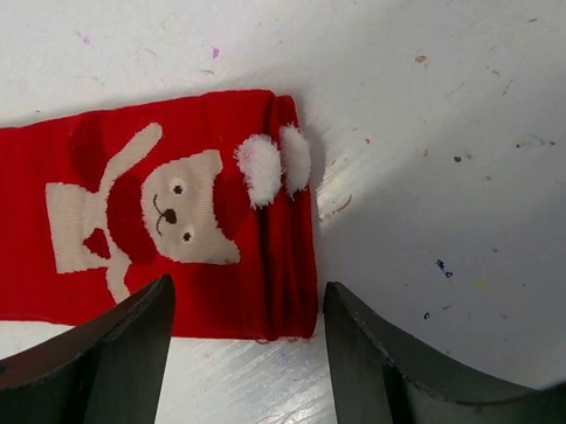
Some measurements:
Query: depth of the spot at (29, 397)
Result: 2.3in.
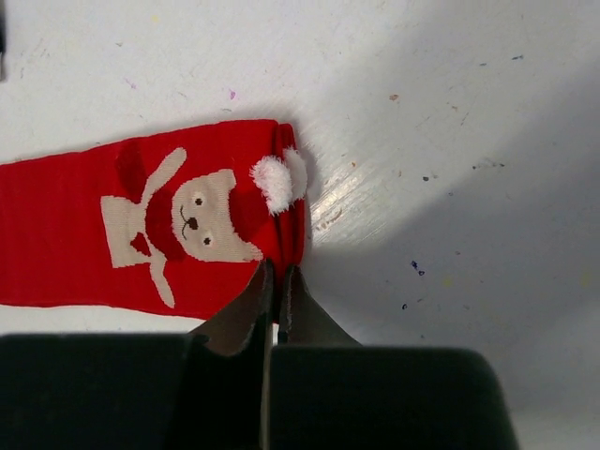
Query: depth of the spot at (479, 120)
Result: 4.8in.
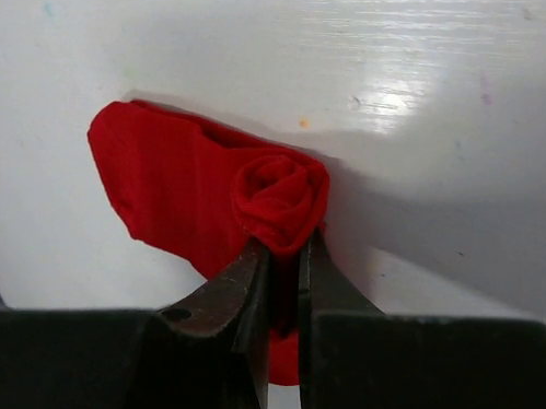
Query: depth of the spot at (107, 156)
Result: 8.1in.
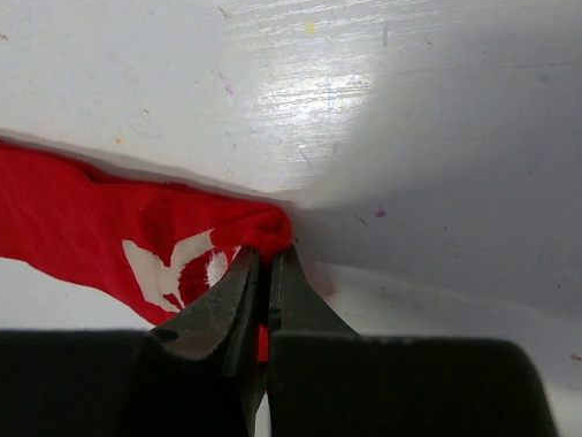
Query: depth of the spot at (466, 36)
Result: 3.5in.
